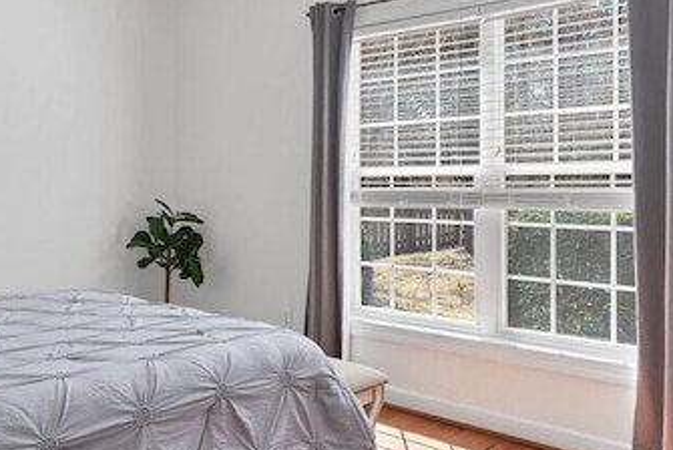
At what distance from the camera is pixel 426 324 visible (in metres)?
3.86

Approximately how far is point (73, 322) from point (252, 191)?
2396mm

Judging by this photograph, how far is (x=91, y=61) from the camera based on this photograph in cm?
469

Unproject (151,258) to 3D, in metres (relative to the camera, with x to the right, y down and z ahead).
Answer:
(-1.26, 0.22, 4.83)

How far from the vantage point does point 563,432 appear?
3.33m

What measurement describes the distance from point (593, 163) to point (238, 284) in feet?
8.24

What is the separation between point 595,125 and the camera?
3228mm

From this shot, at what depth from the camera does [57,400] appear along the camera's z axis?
1636 millimetres

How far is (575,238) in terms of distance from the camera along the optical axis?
333 cm

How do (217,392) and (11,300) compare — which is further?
(11,300)

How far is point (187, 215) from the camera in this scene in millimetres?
4871

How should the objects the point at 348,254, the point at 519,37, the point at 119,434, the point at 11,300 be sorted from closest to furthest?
1. the point at 119,434
2. the point at 11,300
3. the point at 519,37
4. the point at 348,254

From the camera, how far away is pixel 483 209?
360 cm

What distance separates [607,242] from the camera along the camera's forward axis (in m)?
3.23

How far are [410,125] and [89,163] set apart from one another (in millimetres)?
2225

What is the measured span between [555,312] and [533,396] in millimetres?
407

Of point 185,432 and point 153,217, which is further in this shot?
point 153,217

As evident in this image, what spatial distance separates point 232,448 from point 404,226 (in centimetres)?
221

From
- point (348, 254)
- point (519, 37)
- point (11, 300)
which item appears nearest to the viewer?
point (11, 300)

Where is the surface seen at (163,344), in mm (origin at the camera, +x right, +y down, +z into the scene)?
(-504, 345, 2074)

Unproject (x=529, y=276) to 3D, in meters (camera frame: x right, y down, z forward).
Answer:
(0.91, 0.24, 3.50)

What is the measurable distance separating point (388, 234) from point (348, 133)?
24.1 inches

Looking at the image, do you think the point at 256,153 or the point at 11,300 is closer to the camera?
the point at 11,300
